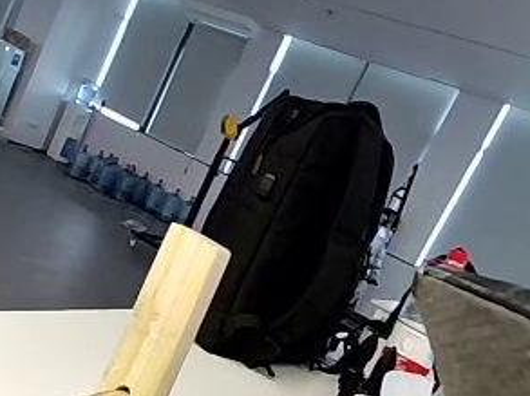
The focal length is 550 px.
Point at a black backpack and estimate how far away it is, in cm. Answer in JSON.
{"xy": [295, 210], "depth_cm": 84.1}
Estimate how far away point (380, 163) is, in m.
0.883
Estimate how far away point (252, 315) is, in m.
0.862
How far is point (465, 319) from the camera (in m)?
0.079
